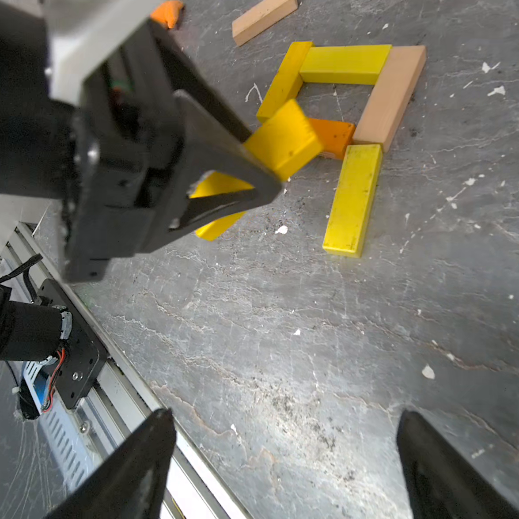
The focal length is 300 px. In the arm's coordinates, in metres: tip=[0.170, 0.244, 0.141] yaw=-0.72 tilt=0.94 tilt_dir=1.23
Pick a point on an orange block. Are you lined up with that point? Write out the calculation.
Orange block: at (336, 133)
Spot straight below the gripper: (377, 403)
Error right in the picture ≈ -0.012 m
Error up in the picture ≈ 0.208 m
Picture right, in the arm's axes = (cos(yaw), sin(yaw)) = (cos(-0.72), sin(-0.72)) = (0.752, -0.659)
Picture up, in the arm's axes = (-sin(yaw), cos(yaw)) = (0.659, 0.752)
Move = error right * picture right + error up * picture up = -0.012 * (0.752, -0.659) + 0.208 * (0.659, 0.752) = (0.128, 0.164) m
Target = tip + move = (0.170, 0.244) + (0.128, 0.164) = (0.298, 0.408) m
Length of the move = sqrt(0.128^2 + 0.164^2) = 0.208 m
Lined up (within 0.02 m)? 0.208 >= 0.02, so no
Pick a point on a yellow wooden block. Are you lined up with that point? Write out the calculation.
Yellow wooden block: at (286, 85)
Spot straight below the gripper: (377, 403)
Error right in the picture ≈ -0.063 m
Error up in the picture ≈ 0.286 m
Picture right, in the arm's axes = (cos(yaw), sin(yaw)) = (cos(-0.72), sin(-0.72)) = (0.752, -0.659)
Picture up, in the arm's axes = (-sin(yaw), cos(yaw)) = (0.659, 0.752)
Move = error right * picture right + error up * picture up = -0.063 * (0.752, -0.659) + 0.286 * (0.659, 0.752) = (0.141, 0.257) m
Target = tip + move = (0.170, 0.244) + (0.141, 0.257) = (0.311, 0.501) m
Length of the move = sqrt(0.141^2 + 0.257^2) = 0.293 m
Lined up (within 0.02 m)? 0.293 >= 0.02, so no
